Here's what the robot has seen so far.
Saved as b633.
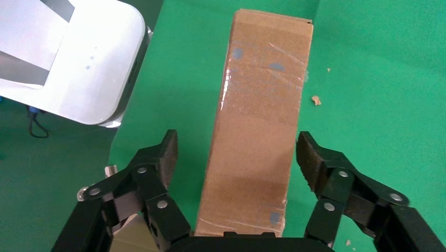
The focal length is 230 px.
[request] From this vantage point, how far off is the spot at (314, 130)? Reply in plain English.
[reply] That's 371 millimeters.
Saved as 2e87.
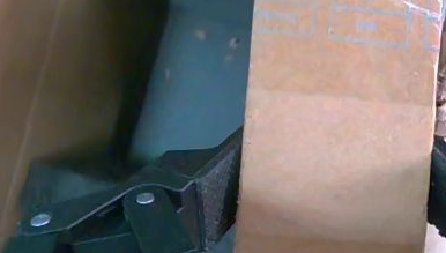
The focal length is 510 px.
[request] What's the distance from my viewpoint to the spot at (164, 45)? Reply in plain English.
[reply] I'd say 530 millimeters.
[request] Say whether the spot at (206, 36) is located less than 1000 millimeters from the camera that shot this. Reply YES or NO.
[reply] YES.
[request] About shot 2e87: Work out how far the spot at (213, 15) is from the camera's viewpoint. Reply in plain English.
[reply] It's roughly 521 millimeters from the lens.
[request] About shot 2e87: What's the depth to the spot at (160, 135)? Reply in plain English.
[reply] I'd say 535 millimeters.
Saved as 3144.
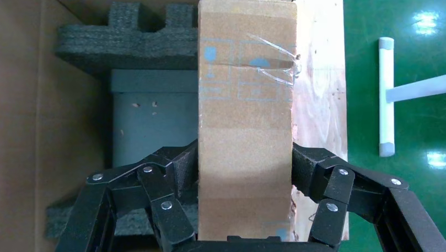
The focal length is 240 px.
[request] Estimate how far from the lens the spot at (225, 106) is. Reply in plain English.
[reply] Looks like 128 millimeters.
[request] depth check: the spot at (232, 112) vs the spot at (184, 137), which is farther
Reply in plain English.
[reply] That would be the spot at (184, 137).
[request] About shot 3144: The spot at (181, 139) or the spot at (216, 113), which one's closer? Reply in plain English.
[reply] The spot at (216, 113).
